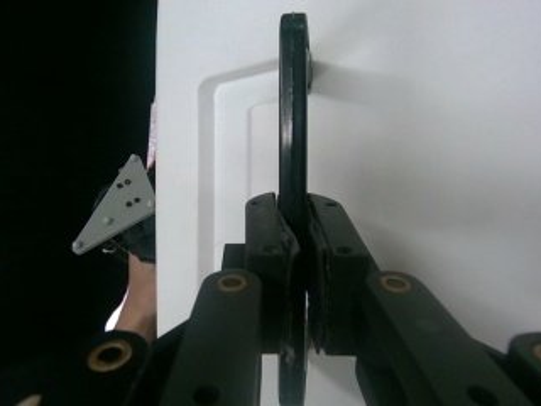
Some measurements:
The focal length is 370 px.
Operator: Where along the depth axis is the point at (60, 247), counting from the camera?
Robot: 107.2 cm
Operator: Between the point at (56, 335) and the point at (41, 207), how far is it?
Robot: 44.2 cm
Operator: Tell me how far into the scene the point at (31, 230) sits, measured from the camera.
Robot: 100.8 cm
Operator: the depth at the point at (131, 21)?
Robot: 106.0 cm
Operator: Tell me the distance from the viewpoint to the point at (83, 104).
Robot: 102.0 cm
